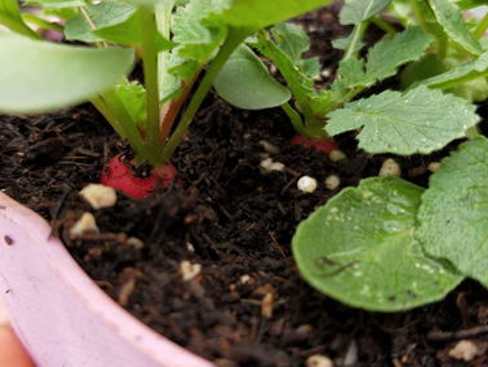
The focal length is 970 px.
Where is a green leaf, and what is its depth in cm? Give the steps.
Position in the image: (371, 248)
Endpoints: (308, 217), (453, 287)
Size in pixels = √((453 − 308)² + (287 − 217)²) = 161 px
Real size ≈ 4.1 cm
Depth = focal length × real size ÷ size in pixels = 970 × 4.1 ÷ 161 = 24.7 cm
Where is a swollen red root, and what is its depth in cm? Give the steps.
Position in the image: (133, 182)
Endpoints: (102, 175), (172, 180)
Size in pixels = √((172 − 102)² + (180 − 175)²) = 70 px
Real size ≈ 2.0 cm
Depth = focal length × real size ÷ size in pixels = 970 × 2.0 ÷ 70 = 27.7 cm
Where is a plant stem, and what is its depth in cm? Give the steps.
Position in the image: (152, 85)
Endpoints: (146, 9), (155, 166)
Size in pixels = √((155 − 146)² + (166 − 9)²) = 157 px
Real size ≈ 4.2 cm
Depth = focal length × real size ÷ size in pixels = 970 × 4.2 ÷ 157 = 25.9 cm
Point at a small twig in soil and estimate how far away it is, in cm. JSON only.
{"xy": [461, 333], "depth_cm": 24.6}
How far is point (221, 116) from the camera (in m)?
0.312
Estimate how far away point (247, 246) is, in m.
0.273
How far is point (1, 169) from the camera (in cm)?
29.6
